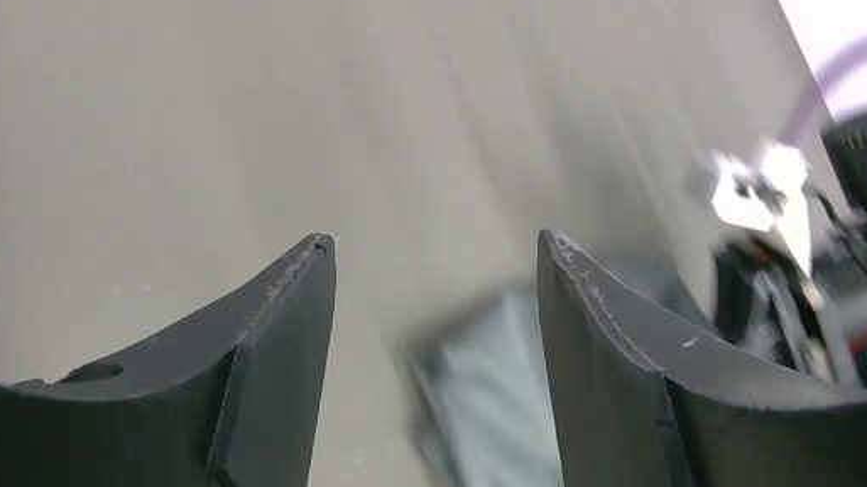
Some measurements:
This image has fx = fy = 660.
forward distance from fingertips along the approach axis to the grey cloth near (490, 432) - 5.6 cm.
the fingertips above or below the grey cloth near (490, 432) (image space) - Above.
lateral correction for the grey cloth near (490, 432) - Right.
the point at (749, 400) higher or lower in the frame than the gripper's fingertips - Lower.
